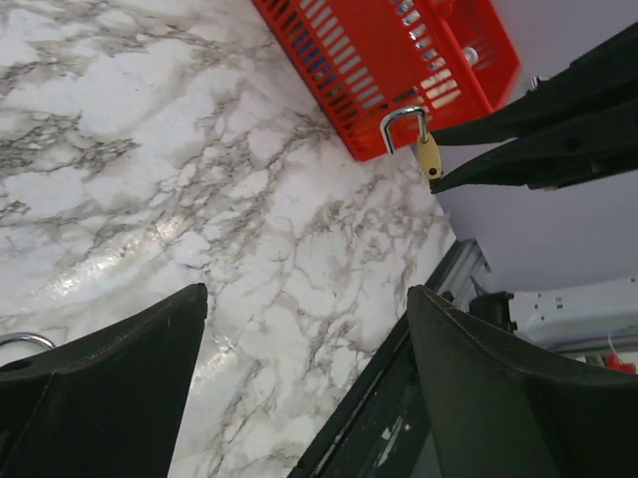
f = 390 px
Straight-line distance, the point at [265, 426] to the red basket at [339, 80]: 0.481 m.
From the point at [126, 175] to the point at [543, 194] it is 0.749 m.
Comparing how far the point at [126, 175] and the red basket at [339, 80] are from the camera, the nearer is the point at [126, 175].
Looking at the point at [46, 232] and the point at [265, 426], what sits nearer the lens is the point at [46, 232].
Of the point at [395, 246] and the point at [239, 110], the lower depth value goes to the point at [239, 110].
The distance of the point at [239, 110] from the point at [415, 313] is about 0.448 m.
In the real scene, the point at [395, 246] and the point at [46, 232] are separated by 0.504 m, point to point.
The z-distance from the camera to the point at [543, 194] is 0.774 m.
